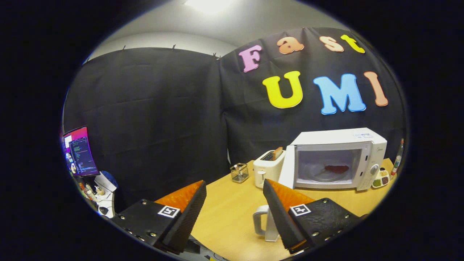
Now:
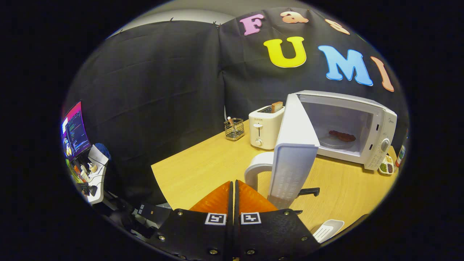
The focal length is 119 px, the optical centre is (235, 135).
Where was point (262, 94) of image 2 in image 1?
[263, 135]
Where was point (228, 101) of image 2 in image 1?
[230, 144]
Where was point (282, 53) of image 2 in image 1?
[280, 92]
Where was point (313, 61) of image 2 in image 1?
[309, 97]
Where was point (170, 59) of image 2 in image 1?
[175, 99]
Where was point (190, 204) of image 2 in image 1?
[208, 238]
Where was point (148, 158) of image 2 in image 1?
[156, 192]
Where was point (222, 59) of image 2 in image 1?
[223, 100]
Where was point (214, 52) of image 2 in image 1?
[216, 92]
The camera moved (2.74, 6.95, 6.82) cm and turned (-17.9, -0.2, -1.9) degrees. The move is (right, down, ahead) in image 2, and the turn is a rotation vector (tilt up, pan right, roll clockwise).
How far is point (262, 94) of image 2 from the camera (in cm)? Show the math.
In image 1: (263, 135)
Lens distortion: too large to triangulate
Estimated depth ≈ 82.3 cm
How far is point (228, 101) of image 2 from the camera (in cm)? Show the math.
In image 1: (230, 144)
Lens distortion: too large to triangulate
Estimated depth ≈ 103.9 cm
